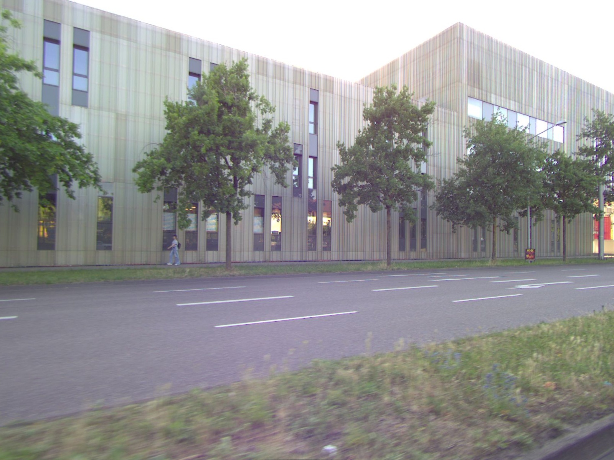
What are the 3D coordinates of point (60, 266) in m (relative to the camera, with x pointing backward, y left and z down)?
(-16.38, 10.79, 1.52)

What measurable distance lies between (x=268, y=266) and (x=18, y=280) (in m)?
9.38

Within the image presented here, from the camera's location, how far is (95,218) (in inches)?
813

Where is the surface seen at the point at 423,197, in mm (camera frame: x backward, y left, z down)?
(-33777, -10323, -2739)

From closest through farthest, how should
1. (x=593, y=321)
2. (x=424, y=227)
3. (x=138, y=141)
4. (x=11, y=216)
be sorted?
(x=593, y=321) < (x=11, y=216) < (x=138, y=141) < (x=424, y=227)

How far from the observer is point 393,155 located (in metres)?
20.8

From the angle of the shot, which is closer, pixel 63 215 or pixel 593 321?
pixel 593 321

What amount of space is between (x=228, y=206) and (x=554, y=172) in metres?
28.6

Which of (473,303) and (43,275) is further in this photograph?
(43,275)

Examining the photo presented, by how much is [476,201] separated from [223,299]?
20994 mm

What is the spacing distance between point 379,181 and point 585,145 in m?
33.7

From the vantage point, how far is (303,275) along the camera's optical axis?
16555 millimetres

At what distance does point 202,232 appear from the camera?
926 inches

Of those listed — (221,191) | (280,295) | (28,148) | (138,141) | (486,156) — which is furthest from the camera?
(486,156)

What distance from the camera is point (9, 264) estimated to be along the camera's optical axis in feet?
59.5

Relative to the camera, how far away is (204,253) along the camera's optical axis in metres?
23.5

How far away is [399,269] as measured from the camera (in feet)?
66.8

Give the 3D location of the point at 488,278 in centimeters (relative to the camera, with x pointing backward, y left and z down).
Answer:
(-1498, -715, 184)

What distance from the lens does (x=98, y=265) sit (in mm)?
17401

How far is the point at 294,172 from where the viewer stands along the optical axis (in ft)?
90.0

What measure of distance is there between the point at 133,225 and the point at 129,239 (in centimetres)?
81

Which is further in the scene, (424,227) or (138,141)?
(424,227)

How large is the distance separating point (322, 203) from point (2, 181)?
18687mm
